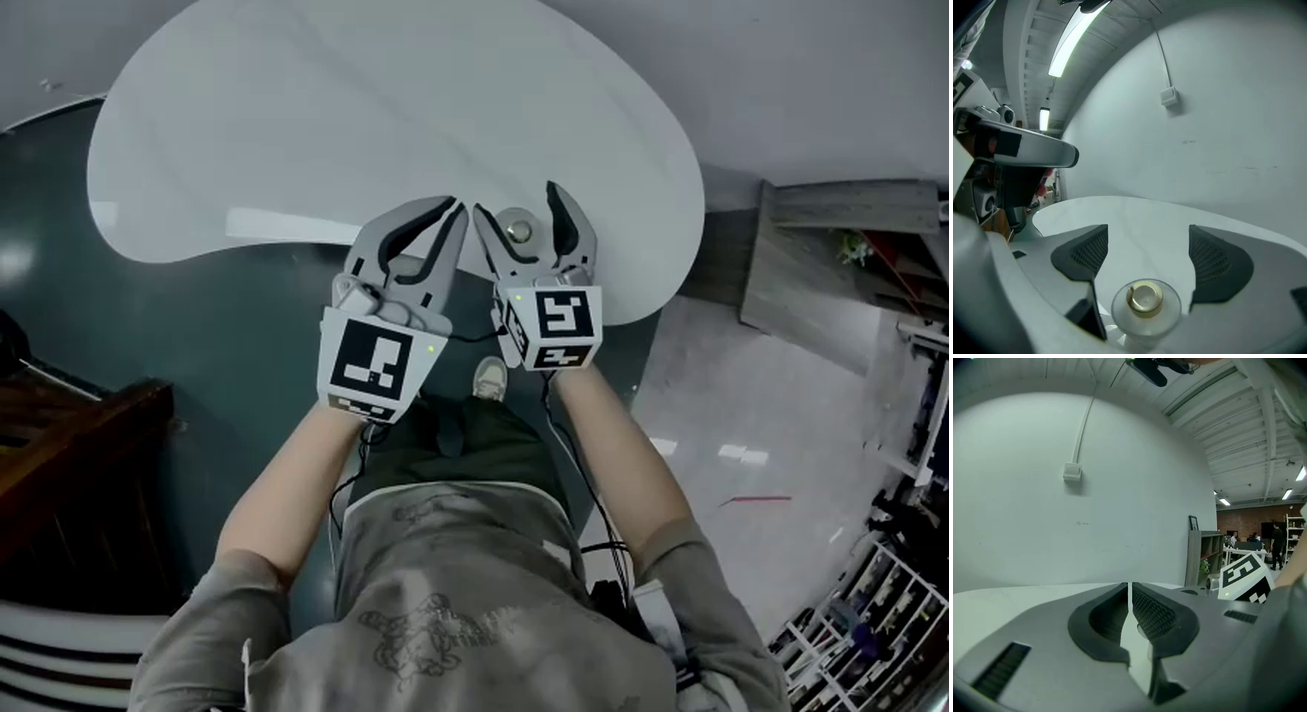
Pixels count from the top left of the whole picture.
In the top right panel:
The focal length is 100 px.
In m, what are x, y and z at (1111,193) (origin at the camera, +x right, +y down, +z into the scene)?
(-0.172, 0.158, 0.975)

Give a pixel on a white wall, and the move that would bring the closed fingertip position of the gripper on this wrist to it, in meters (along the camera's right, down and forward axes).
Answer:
(1232,124), offset (0.407, -0.270, 0.175)

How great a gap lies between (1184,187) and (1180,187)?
2.2cm

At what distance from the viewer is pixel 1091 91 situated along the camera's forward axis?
125.3 centimetres

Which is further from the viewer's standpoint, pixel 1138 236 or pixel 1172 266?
pixel 1138 236

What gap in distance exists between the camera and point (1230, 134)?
29.6cm

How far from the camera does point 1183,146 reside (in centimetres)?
46.0

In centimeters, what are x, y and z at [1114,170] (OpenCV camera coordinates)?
(-13.5, -5.6, 90.4)

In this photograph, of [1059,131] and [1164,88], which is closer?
[1164,88]

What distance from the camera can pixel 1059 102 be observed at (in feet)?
6.139

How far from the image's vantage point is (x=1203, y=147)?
15.37 inches

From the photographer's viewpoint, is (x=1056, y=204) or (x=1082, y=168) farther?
(x=1082, y=168)

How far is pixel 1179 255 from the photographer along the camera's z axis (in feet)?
0.654

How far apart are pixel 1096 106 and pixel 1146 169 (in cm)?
106.5

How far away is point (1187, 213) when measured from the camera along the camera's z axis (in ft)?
1.297

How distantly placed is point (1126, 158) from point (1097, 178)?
21.82 inches

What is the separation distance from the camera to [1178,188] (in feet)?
1.645

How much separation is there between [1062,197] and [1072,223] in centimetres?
367.5
